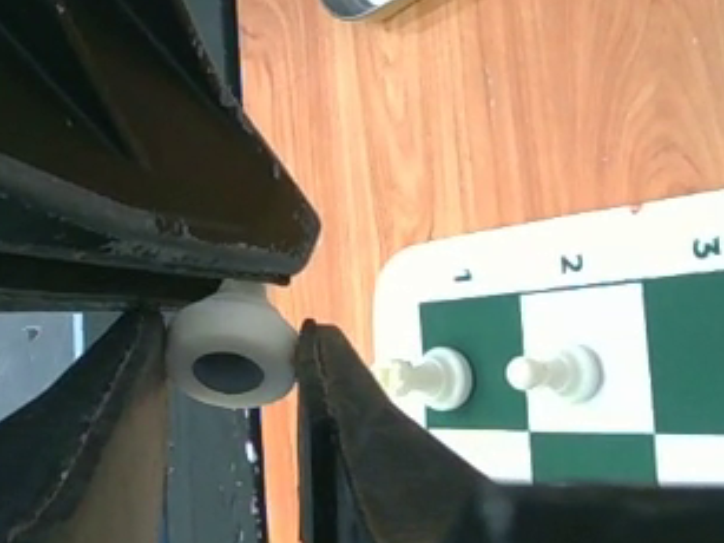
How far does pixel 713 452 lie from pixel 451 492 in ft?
0.572

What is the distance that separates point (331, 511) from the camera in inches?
3.21

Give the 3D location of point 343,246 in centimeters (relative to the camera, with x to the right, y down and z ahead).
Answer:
(-0.7, -0.8, 33.8)

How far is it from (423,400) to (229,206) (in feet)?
0.553

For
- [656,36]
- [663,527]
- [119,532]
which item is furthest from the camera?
[656,36]

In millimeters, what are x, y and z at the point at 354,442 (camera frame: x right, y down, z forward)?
(-1, 16, 94)

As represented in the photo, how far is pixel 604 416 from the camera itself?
0.853 feet

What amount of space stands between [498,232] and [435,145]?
38mm

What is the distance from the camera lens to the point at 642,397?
253 mm

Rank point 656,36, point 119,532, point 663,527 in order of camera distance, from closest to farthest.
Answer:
point 663,527 → point 119,532 → point 656,36

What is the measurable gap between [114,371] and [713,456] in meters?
0.167

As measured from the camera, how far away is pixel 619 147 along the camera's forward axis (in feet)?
0.864

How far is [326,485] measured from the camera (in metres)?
0.086

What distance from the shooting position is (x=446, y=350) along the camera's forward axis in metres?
0.294

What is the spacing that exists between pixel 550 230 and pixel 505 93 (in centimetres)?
4.3

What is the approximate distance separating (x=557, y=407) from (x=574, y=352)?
0.018 meters

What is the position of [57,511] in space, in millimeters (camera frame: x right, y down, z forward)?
(-24, 19, 79)

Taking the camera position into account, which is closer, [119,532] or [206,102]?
[119,532]

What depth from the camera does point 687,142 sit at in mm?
250

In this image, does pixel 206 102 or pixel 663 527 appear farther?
pixel 206 102

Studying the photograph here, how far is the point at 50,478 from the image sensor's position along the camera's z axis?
84 millimetres

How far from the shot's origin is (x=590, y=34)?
0.888 ft

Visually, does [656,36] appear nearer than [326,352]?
No
